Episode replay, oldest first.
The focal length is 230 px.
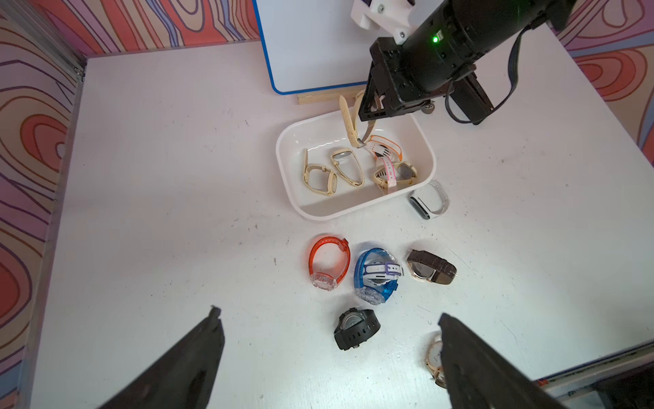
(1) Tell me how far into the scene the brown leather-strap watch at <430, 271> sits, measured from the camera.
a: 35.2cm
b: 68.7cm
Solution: a
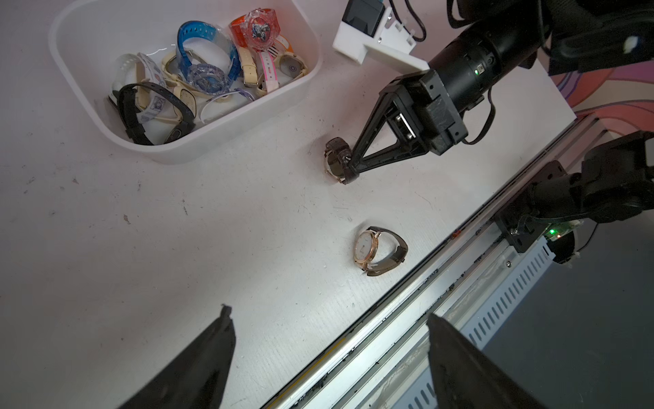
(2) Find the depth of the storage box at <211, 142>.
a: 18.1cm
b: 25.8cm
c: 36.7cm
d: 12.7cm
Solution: b
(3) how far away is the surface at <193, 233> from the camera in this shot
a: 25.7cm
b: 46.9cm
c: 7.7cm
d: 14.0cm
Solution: a
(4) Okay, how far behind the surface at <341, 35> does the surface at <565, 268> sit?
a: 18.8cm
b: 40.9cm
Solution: a
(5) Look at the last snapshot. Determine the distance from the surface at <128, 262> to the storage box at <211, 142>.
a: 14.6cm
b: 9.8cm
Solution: a
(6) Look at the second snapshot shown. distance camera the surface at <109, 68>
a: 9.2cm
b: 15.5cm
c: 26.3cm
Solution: c
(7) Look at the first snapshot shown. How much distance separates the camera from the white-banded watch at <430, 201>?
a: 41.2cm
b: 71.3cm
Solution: a
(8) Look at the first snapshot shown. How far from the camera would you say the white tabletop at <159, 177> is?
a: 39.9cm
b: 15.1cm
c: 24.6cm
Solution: a
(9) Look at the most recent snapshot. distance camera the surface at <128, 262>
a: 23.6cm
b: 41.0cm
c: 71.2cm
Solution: a
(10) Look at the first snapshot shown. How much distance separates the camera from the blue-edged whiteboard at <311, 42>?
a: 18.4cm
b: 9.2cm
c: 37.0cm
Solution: c
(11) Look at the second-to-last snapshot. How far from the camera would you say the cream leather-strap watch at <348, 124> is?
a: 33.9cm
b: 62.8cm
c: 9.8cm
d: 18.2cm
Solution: a
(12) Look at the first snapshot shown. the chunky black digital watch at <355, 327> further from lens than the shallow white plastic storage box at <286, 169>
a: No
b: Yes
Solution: a
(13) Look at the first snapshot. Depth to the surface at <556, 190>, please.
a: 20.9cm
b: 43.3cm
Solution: b
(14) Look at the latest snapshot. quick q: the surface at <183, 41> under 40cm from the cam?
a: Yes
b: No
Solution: a
